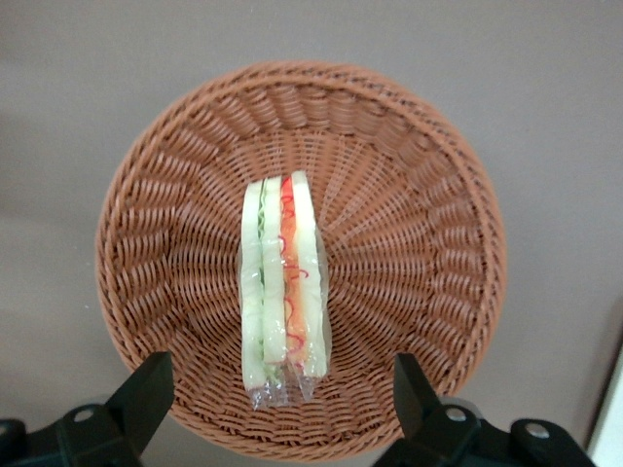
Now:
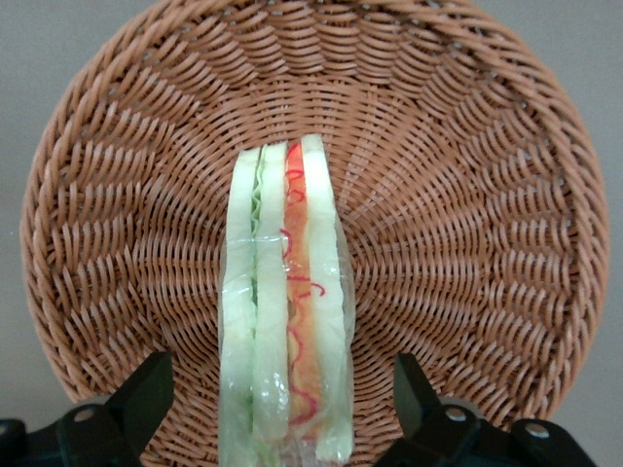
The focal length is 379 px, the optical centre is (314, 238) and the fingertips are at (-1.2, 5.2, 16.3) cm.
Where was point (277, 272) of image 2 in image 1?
[277, 263]
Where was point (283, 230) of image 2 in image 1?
[280, 236]
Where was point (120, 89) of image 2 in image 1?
[167, 144]
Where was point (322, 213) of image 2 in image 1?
[306, 225]
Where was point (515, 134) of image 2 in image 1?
[438, 168]
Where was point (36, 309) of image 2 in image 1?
[104, 298]
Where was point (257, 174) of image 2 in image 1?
[261, 199]
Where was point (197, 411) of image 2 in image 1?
[216, 379]
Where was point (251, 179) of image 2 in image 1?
[257, 203]
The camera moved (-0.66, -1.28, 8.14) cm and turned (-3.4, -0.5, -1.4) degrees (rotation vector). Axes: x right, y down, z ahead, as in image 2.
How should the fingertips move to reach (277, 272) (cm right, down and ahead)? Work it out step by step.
In image 1: (277, 263)
Lens distortion: small
Corrected for the turn = (277, 263) rotated by (3.4, 0.5, 1.4) degrees = (280, 240)
Parallax in y = 240 − 272 = -32 px
Pixels from centre = 240 − 238 = 2 px
Depth = (focal length × move down − pixels from centre × move ahead) ÷ parallax = (379 × (-1.28) − 2 × 8.14) ÷ (-32) = (-485.12 − 16.28) ÷ (-32) = -501.4 ÷ (-32) = 15.7 cm
Right of the camera = (x − centre x) × depth ÷ focal length = (277 − 314) × 15.7 ÷ 379 = -1.5 cm
Down from the camera = (y − centre y) × depth ÷ focal length = (272 − 238) × 15.7 ÷ 379 = 1.4 cm
Offset = (right, down, depth) − fingertips = (-1.5, 1.4, 15.7) − (-1.2, 5.2, 16.3) = (-0.3, -3.8, -0.6) cm
Between the fingers? no
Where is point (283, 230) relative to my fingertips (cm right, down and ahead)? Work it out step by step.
In image 1: (280, 236)
Lens distortion: small
Corrected for the turn = (280, 236) rotated by (3.4, 0.5, 1.4) degrees = (284, 213)
Parallax in y = 213 − 230 = -17 px
Pixels from centre = 213 − 238 = -25 px
Depth = (focal length × move down − pixels from centre × move ahead) ÷ parallax = (379 × (-1.28) − (-25) × 8.14) ÷ (-17) = (-485.12 − (-203.5)) ÷ (-17) = -281.62 ÷ (-17) = 16.6 cm
Right of the camera = (x − centre x) × depth ÷ focal length = (283 − 314) × 16.6 ÷ 379 = -1.4 cm
Down from the camera = (y − centre y) × depth ÷ focal length = (230 − 238) × 16.6 ÷ 379 = -0.4 cm
Offset = (right, down, depth) − fingertips = (-1.4, -0.4, 16.6) − (-1.2, 5.2, 16.3) = (-0.2, -5.6, 0.3) cm
Between the fingers? no
